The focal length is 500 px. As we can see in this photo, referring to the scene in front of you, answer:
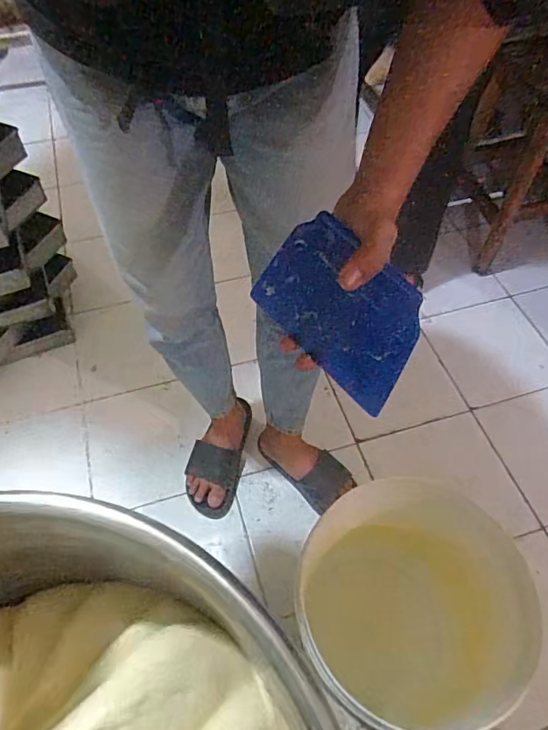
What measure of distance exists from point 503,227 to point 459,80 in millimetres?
1217

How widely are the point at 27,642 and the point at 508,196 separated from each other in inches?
60.87

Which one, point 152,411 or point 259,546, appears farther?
point 152,411

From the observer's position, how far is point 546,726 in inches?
33.86

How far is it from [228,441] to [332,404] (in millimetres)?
286

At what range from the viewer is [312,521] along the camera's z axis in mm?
1039

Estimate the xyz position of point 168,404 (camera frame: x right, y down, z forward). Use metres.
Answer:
(-0.259, 0.098, 1.236)

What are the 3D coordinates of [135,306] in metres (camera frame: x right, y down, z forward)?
(-0.373, -0.156, 1.352)

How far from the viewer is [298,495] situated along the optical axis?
107.6 cm

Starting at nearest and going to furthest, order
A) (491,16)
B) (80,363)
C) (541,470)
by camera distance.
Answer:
(491,16) → (541,470) → (80,363)

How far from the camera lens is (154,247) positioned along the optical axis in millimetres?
674

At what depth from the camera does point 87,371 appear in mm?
1295

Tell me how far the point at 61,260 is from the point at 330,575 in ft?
3.522

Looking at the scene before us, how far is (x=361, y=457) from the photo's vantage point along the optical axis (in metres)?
1.134

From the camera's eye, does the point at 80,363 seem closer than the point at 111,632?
No

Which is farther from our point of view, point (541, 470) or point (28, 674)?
point (541, 470)

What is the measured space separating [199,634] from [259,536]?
55.4cm

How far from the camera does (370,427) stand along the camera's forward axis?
119.0 centimetres

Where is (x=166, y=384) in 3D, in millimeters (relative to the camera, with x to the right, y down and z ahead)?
(-269, 49, 1260)

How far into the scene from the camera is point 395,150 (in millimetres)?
410

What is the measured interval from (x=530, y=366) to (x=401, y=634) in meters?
0.871

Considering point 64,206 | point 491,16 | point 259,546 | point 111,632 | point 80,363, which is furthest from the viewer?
point 64,206

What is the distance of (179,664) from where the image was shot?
0.479 meters
